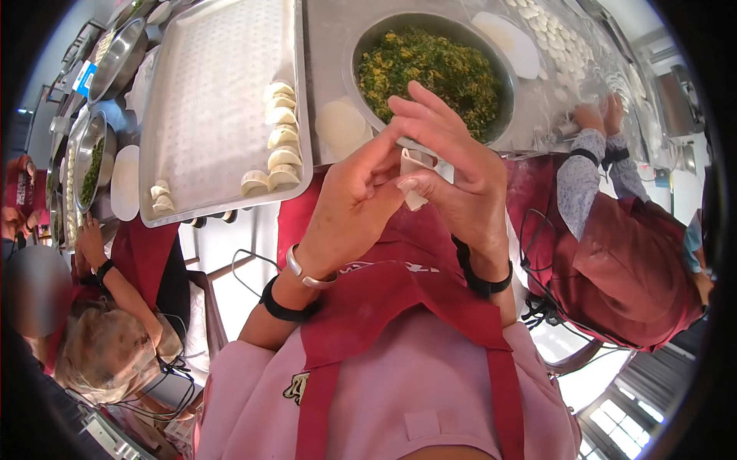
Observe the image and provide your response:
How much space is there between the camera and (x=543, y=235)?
41.1 centimetres

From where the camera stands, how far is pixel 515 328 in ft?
0.790

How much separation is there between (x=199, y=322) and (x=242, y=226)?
1.815 ft

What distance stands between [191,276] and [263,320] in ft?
1.772

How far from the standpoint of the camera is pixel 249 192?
365mm

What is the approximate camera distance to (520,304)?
512 mm

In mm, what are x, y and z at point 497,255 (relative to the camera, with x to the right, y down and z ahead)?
(130, 34, 197)

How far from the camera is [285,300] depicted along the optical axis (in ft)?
0.704

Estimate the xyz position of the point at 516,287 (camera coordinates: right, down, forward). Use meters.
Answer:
(0.422, 0.183, 0.525)

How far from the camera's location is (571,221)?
10.45 inches

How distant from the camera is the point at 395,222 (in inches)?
16.80

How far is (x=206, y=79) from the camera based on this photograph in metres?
0.359

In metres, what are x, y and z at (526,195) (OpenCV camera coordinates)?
(0.397, -0.061, 0.466)

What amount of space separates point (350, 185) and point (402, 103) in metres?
0.077

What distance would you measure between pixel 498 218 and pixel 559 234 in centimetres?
38.0

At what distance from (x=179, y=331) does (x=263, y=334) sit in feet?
1.629

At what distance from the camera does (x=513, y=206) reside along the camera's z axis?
0.493 m
